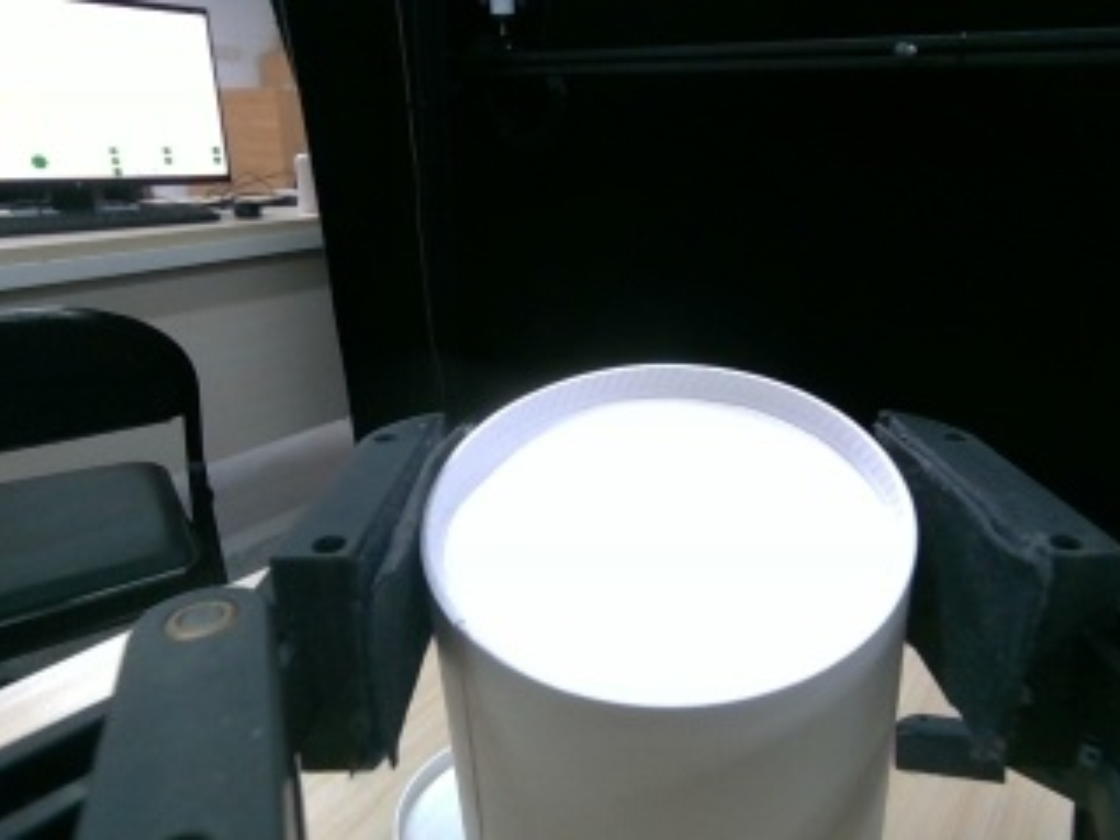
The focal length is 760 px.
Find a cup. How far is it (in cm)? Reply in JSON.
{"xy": [670, 698], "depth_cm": 6.8}
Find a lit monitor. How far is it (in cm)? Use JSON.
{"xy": [57, 89], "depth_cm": 146.7}
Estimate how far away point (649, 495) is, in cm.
9.0
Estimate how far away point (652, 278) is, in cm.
129.3
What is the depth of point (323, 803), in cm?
36.3
